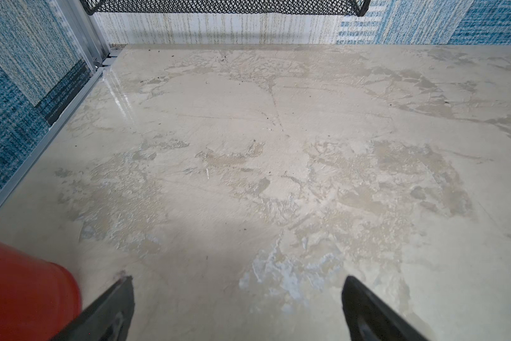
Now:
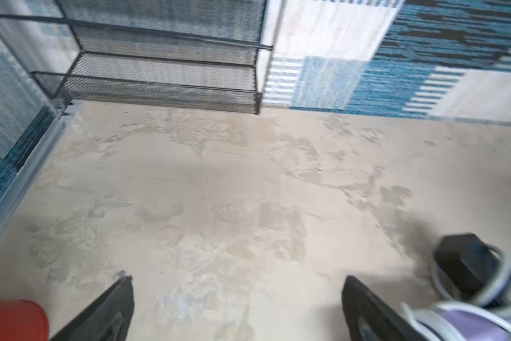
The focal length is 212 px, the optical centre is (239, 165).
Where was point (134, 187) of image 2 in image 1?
[191, 126]
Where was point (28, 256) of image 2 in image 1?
[55, 205]
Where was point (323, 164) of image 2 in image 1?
[449, 96]
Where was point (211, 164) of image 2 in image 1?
[288, 100]
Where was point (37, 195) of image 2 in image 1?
[70, 137]
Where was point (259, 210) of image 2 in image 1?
[373, 149]
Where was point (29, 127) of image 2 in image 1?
[63, 75]
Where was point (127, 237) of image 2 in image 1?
[190, 183]
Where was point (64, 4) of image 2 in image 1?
out of view
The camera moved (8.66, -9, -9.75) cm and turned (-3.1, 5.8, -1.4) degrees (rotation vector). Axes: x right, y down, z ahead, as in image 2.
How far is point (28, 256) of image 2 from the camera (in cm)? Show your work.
Match in image 1: (55, 205)
Lens distortion: small, but non-square pixels can throw off triangulation
Estimated depth ≈ 27.2 cm
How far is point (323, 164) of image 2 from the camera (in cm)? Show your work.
Match in image 1: (449, 96)
Lens distortion: small
Without the rotation = (449, 96) rotated by (3.1, -5.8, 1.4) degrees = (415, 94)
Shift in x = 415 − 323 = 92 px
Pixels from centre = 415 − 239 = 176 px
Depth = (focal length × move right − pixels from centre × move ahead) ÷ shift = (212 × 8.66 − 176 × (-9.75)) ÷ 92 = (1835.92 − (-1716)) ÷ 92 = 3551.92 ÷ 92 = 38.6 cm
